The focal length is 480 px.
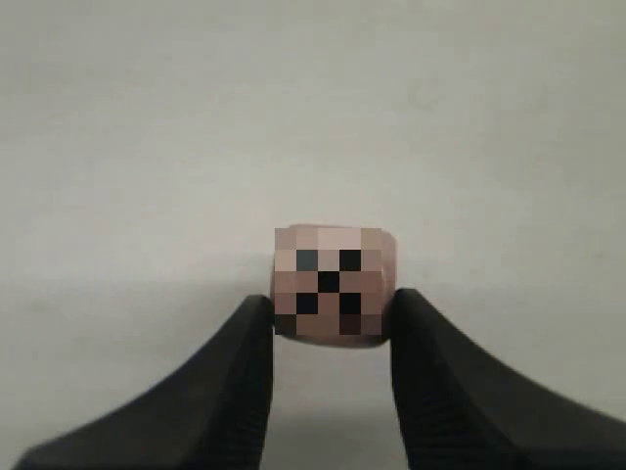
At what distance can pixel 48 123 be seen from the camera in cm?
20.0

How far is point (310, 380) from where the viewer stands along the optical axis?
0.248 feet

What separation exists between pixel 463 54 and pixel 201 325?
0.550ft

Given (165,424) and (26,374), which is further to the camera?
(26,374)

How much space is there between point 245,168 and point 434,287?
0.10 m

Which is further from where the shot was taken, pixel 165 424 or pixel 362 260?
pixel 362 260

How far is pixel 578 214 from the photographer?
0.22 metres

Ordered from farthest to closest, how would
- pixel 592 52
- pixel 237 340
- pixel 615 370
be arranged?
pixel 592 52 > pixel 615 370 > pixel 237 340

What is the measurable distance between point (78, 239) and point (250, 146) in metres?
0.08

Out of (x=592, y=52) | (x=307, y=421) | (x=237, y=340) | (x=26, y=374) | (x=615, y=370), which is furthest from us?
(x=592, y=52)

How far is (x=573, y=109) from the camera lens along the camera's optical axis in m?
0.23

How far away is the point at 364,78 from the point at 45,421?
190mm

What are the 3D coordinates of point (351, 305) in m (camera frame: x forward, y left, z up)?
(0.111, -0.009, -0.020)

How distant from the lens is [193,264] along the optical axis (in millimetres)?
199

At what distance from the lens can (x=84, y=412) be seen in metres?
0.19

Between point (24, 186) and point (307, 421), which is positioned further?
point (24, 186)

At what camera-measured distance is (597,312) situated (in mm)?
214

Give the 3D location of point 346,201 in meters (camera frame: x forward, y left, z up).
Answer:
(0.209, -0.015, 0.006)

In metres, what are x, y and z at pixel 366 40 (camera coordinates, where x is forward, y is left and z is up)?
(0.220, -0.025, 0.080)

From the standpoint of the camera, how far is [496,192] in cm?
21.7

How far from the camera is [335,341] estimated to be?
0.352ft

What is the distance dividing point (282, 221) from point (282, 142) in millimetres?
35

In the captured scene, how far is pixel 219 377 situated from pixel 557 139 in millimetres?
203
